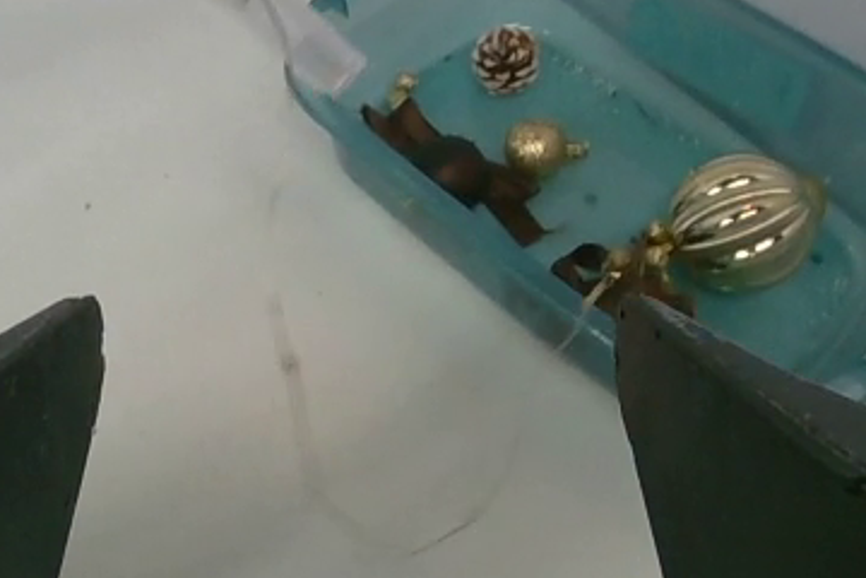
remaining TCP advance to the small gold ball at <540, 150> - 304 mm
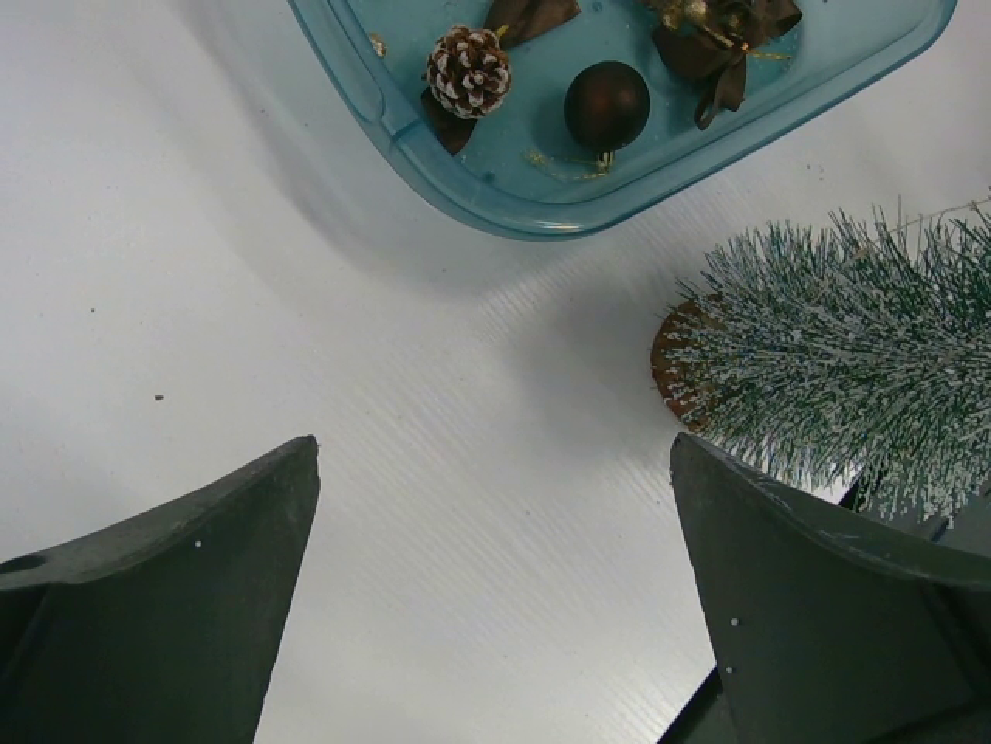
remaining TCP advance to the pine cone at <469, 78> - 228 mm
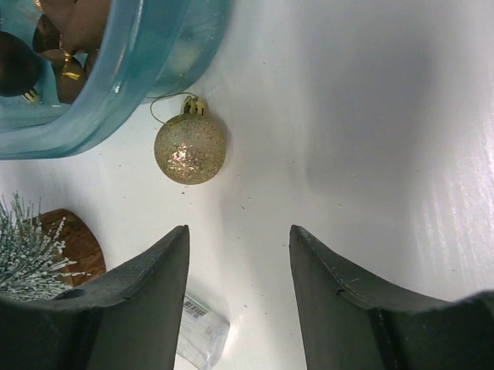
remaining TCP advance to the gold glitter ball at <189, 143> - 43 mm
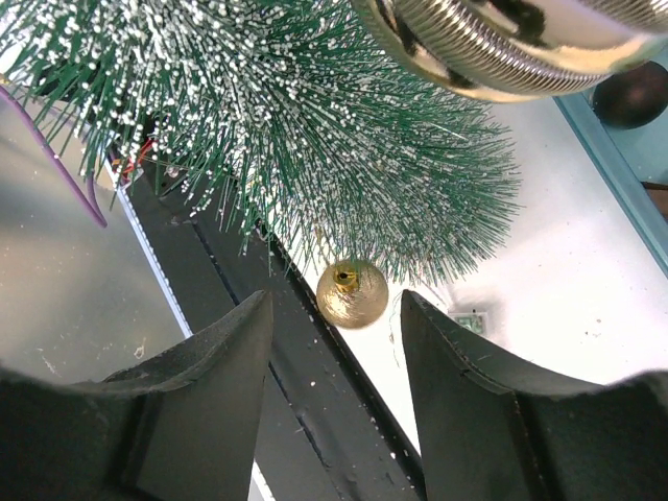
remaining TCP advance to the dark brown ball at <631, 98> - 177 mm
